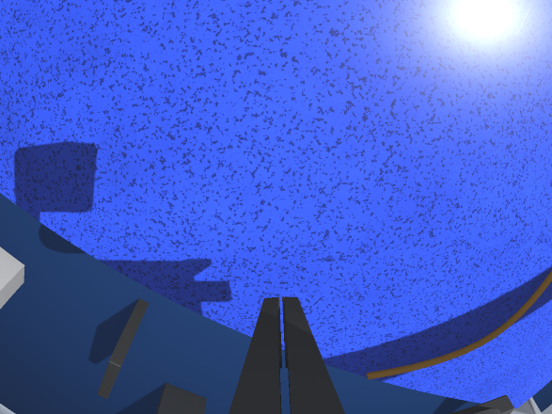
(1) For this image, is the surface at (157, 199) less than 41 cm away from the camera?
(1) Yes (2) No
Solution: 1
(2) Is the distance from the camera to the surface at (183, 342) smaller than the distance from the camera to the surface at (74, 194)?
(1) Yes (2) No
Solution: 2
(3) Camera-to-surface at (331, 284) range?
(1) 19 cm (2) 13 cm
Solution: 1
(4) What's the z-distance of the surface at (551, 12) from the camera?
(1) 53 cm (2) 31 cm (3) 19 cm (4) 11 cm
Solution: 4
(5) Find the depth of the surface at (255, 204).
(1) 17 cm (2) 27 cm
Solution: 1
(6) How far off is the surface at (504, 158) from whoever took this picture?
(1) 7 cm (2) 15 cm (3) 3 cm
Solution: 2
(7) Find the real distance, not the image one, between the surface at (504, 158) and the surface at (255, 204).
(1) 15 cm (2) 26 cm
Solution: 1
